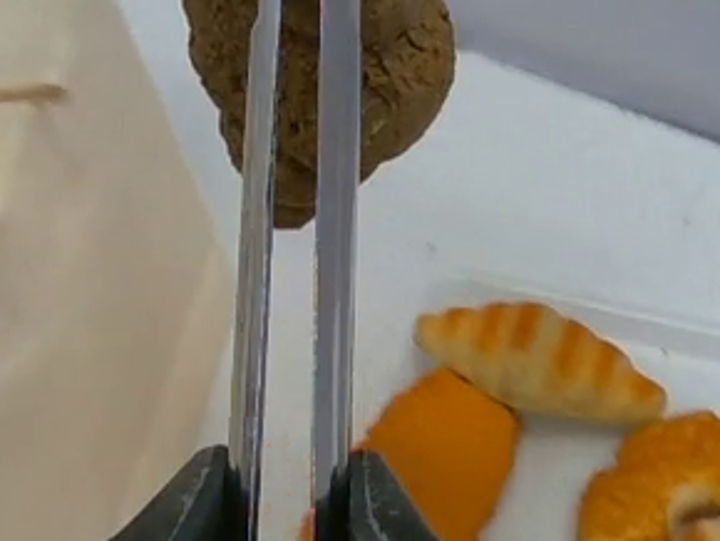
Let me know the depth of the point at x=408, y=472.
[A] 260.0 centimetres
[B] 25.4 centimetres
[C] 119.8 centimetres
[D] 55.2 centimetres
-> [D] 55.2 centimetres
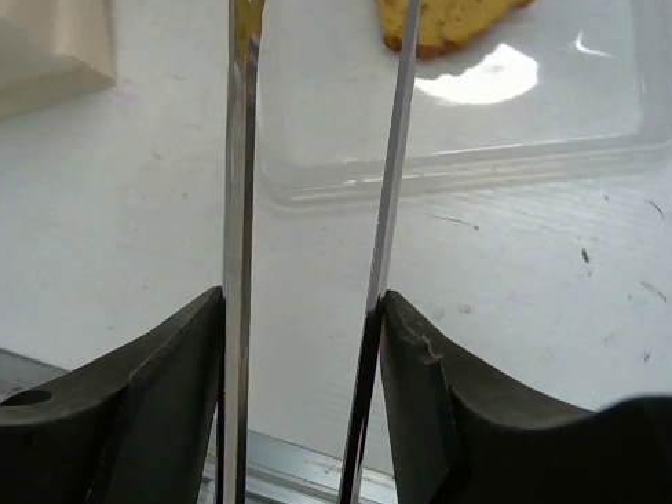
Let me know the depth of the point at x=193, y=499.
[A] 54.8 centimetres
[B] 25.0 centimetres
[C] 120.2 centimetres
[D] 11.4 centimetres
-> [D] 11.4 centimetres
